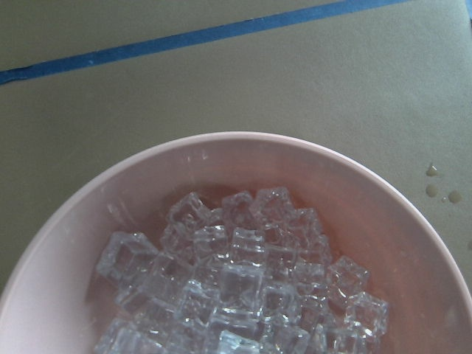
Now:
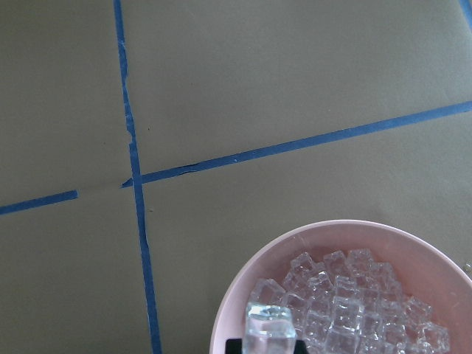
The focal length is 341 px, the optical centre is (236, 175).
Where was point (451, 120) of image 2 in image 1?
[397, 10]
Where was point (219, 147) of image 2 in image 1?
[64, 42]
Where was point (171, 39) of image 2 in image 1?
out of view
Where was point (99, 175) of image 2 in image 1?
out of view
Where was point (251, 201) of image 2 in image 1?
[116, 125]
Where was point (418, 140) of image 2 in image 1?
[354, 37]
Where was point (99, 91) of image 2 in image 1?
out of view
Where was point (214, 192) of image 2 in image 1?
[58, 111]
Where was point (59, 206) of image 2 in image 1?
out of view
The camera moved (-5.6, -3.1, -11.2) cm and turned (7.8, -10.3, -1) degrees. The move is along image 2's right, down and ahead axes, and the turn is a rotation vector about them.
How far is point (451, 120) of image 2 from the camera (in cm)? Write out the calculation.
Same point in image 1: (397, 10)
Lens distortion: small
Without the rotation = (397, 10) rotated by (-7.8, 10.3, 1) degrees = (470, 53)
Shift in y = 53 - 120 = -67 px
Pixels from centre = 53 - 175 = -122 px
Depth = (focal length × move down - pixels from centre × move ahead) / shift = (341 × (-3.1) - (-122) × (-11.2)) / (-67) = (-1057.1 - 1366.4) / (-67) = -2423.5 / (-67) = 36.2 cm
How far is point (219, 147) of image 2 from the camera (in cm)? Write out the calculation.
Same point in image 1: (64, 42)
Lens distortion: small
Without the rotation = (64, 42) rotated by (-7.8, 10.3, 1) degrees = (142, 98)
Shift in x = 142 - 219 = -77 px
Pixels from centre = 142 - 236 = -94 px
Depth = (focal length × move right - pixels from centre × move ahead) / shift = (341 × (-5.6) - (-94) × (-11.2)) / (-77) = (-1909.6 - 1052.8) / (-77) = -2962.4 / (-77) = 38.5 cm
